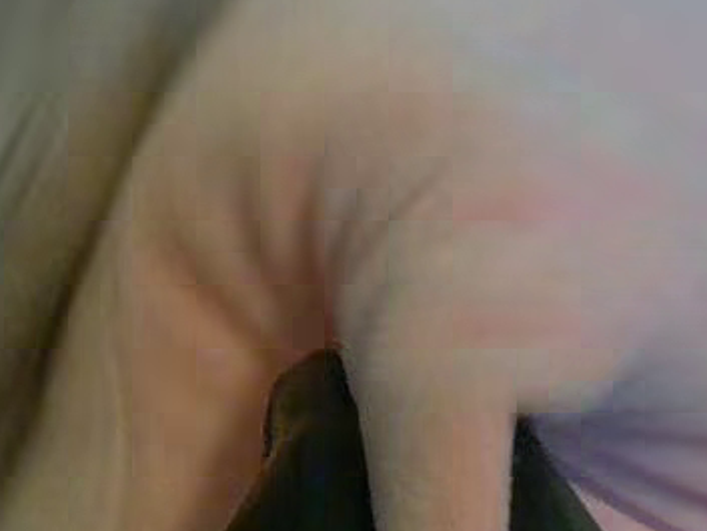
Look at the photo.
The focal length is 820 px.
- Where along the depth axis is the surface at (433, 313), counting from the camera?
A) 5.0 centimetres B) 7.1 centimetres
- B
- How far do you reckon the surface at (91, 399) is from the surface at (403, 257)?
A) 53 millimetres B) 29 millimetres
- A
